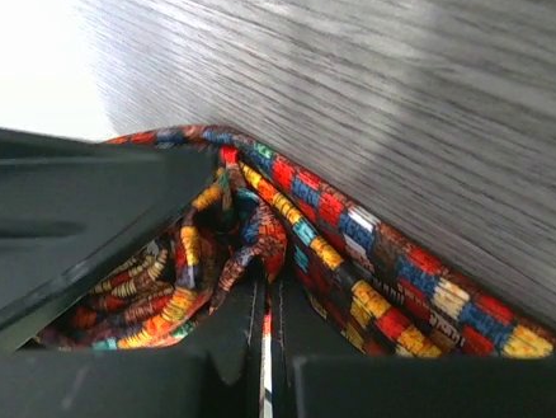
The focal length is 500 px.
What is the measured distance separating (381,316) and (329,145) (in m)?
0.04

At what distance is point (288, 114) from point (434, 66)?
1.53 inches

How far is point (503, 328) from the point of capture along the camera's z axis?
3.33 inches

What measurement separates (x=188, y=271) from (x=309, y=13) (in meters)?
0.07

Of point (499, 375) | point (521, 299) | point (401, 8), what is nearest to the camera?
point (499, 375)

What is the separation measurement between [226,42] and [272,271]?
0.178 feet

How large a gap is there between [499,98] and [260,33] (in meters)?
0.05

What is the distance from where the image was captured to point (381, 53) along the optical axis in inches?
2.92

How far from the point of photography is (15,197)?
115 millimetres

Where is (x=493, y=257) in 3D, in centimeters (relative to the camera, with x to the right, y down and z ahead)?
(3.7, 0.8, 8.5)

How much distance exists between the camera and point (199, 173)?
0.395ft

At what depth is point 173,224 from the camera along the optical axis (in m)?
0.12

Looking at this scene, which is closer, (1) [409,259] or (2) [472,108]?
(2) [472,108]

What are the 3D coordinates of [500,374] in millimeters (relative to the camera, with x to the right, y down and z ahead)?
(15, 11, 33)

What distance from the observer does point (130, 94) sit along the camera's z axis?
0.16 m

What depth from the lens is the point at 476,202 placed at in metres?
0.08

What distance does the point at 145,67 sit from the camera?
5.49 inches

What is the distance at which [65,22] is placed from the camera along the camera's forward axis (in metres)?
0.16

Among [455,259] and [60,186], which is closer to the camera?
[455,259]

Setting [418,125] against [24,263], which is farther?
[24,263]

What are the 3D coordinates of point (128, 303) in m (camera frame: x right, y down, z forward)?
(-0.040, 0.025, 0.134)

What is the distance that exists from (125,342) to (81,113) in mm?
132

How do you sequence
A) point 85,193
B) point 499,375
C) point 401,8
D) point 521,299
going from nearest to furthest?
1. point 499,375
2. point 401,8
3. point 521,299
4. point 85,193
